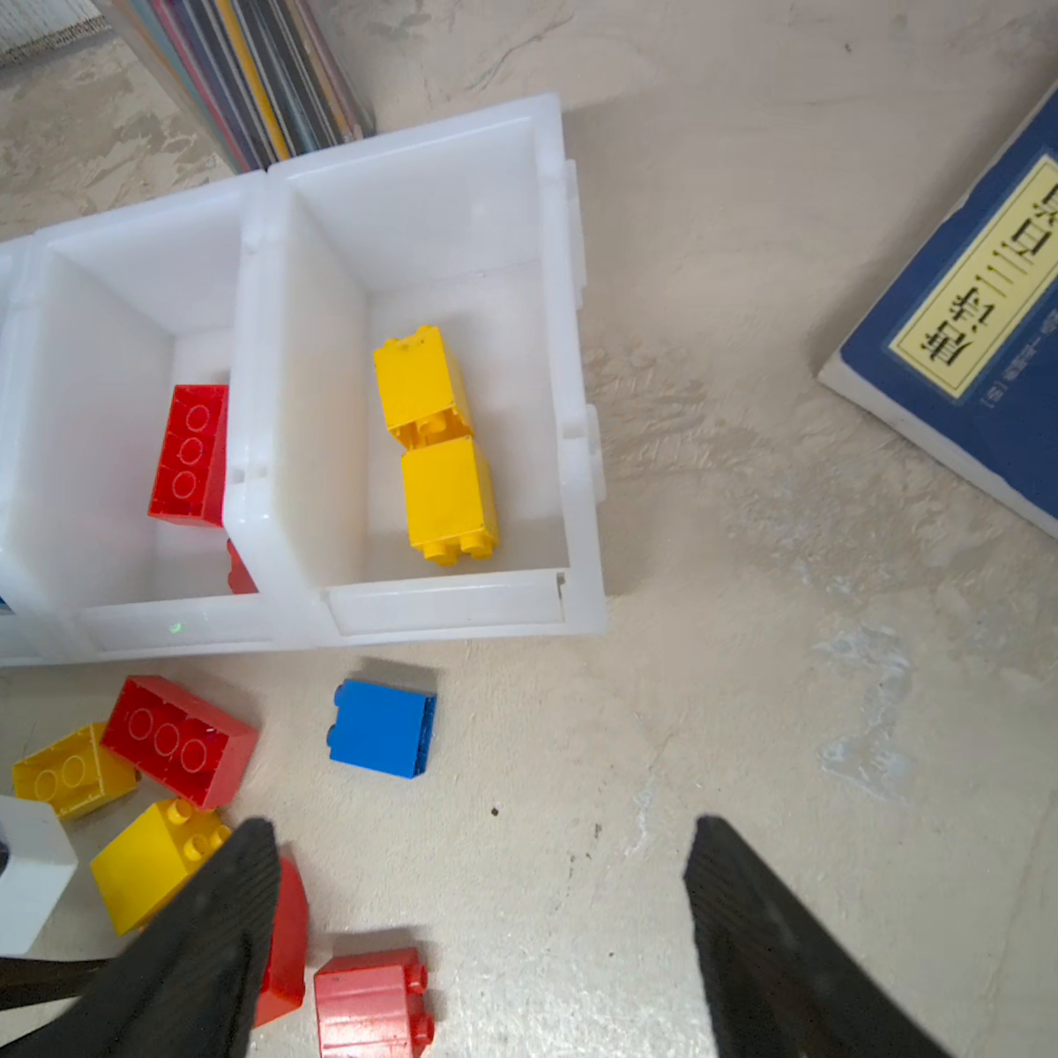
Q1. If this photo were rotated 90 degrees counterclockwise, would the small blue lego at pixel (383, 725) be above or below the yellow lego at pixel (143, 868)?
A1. Above

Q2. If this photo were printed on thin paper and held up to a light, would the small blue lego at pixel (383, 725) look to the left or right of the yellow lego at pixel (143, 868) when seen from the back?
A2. Left

